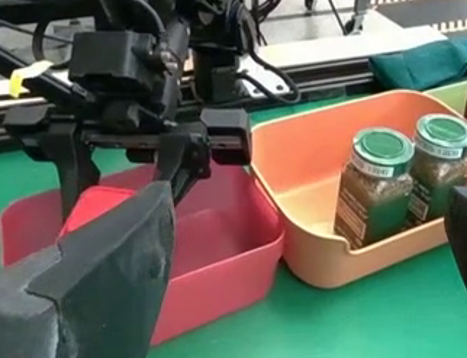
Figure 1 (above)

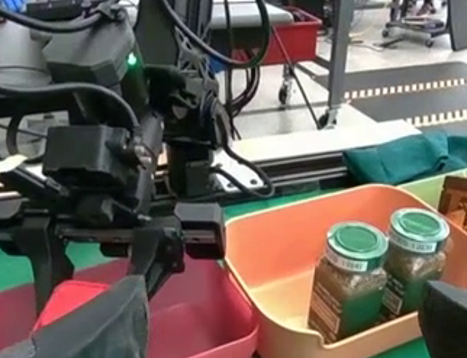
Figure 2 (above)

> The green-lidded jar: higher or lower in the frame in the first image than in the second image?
Higher
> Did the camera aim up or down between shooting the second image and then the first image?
Down
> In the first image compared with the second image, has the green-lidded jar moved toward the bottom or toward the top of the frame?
Toward the top
